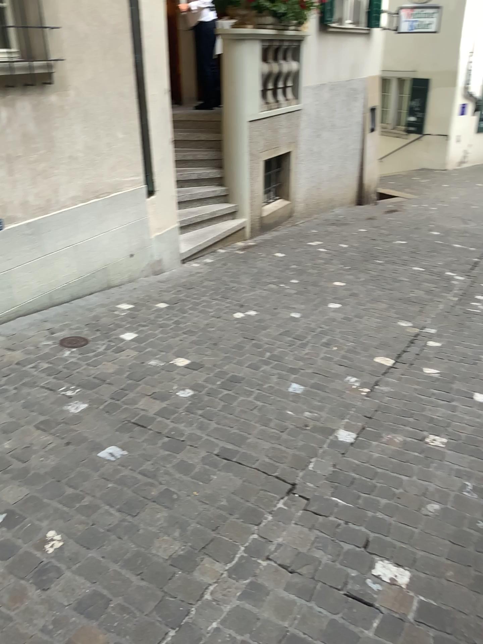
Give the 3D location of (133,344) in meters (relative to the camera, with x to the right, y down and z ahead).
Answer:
(-0.70, 0.19, 3.46)

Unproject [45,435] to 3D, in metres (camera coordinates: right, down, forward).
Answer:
(-0.90, 0.55, 2.45)

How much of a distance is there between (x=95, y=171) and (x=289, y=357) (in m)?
2.05

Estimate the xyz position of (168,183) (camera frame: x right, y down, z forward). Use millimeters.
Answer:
(-652, -1191, 4828)

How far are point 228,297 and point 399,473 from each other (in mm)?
2372

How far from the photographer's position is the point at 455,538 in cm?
201

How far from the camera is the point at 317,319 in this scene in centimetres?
414

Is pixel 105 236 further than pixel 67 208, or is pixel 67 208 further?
pixel 105 236

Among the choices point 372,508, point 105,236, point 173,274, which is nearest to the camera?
point 372,508

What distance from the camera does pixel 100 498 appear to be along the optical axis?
211 centimetres

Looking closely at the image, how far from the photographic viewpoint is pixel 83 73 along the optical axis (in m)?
3.75

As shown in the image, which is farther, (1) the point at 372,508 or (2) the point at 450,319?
(2) the point at 450,319

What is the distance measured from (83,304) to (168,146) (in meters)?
1.71

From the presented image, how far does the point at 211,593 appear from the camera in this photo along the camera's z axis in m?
1.74

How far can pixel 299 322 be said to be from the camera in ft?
13.3

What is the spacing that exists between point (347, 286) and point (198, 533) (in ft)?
11.0

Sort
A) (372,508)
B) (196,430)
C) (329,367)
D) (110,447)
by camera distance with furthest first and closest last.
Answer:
(329,367) → (196,430) → (110,447) → (372,508)

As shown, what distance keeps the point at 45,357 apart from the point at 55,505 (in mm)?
1312

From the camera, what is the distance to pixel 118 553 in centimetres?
187

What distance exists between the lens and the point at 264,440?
2.58 metres

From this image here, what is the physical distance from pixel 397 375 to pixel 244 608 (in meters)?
2.02

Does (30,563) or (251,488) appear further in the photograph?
(251,488)

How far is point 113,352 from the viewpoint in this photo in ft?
10.9
